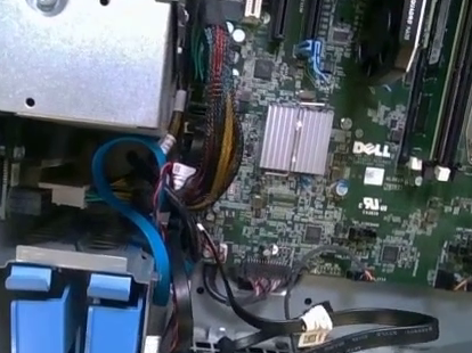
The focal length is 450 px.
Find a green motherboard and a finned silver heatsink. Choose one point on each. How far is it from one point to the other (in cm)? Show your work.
Green motherboard: pixel (417, 227), depth ~ 31.6 cm
Finned silver heatsink: pixel (298, 132), depth ~ 29.3 cm
Gap in the image plane ~ 11.0 cm
Depth gap = 31.6 - 29.3 = 2.3 cm
Total distance = sqrt(gap in the image plane**2 + depth gap**2) = sqrt(11.0**2 + 2.3**2) = 11.2 cm
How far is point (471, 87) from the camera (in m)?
0.286
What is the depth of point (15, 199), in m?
0.188
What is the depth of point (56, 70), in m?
0.156
